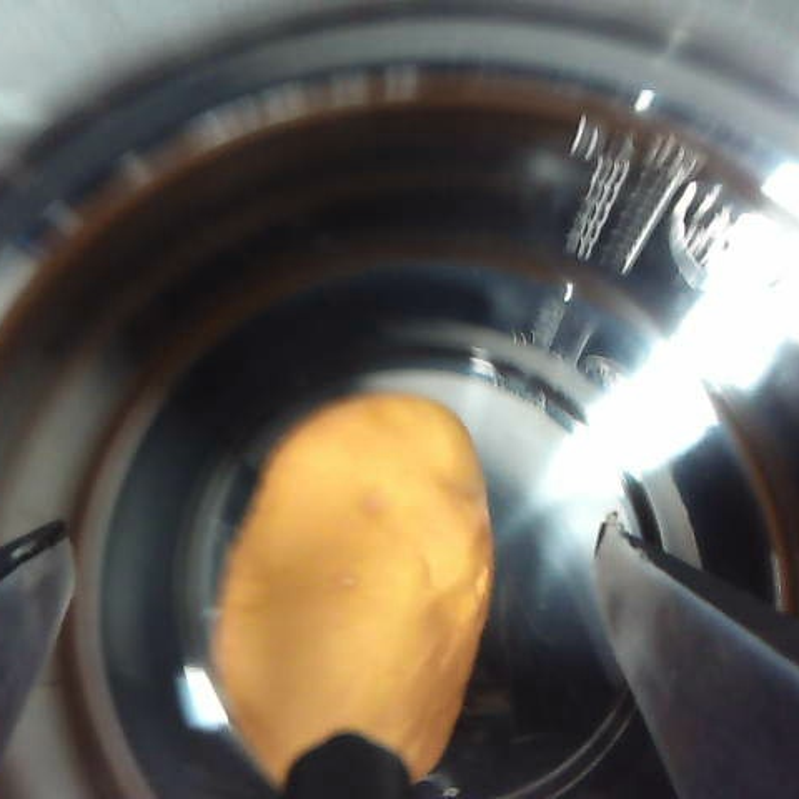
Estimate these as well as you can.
The orange-brown potato lies roughly 1.7 cm from the fingertips.
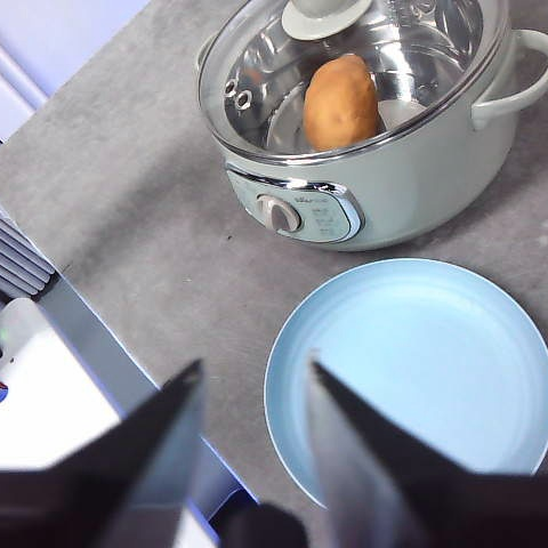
The steamer lies roughly 25.5 cm from the fingertips.
